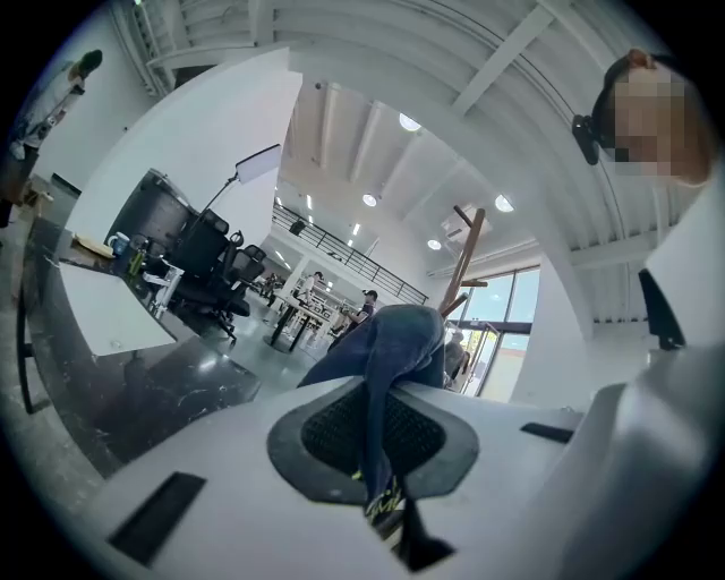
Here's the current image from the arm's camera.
<question>How far apart are the spot at pixel (293, 202) and the spot at pixel (487, 176) in real space, point to point?</question>
<answer>684cm</answer>
<question>Can you tell how far the spot at pixel (487, 176) is from the camera?</question>
<answer>110cm</answer>
<question>Which is nearer in depth, the spot at pixel (329, 141) or the spot at pixel (480, 368)?</question>
<answer>The spot at pixel (480, 368)</answer>
<question>depth of the spot at pixel (298, 370)</question>
<answer>225cm</answer>
<question>Which one is farther, camera-wise: the spot at pixel (350, 270) or the spot at pixel (259, 369)?</question>
<answer>The spot at pixel (350, 270)</answer>
<question>What is the distance between the camera and the spot at pixel (293, 202)?</question>
<answer>611cm</answer>
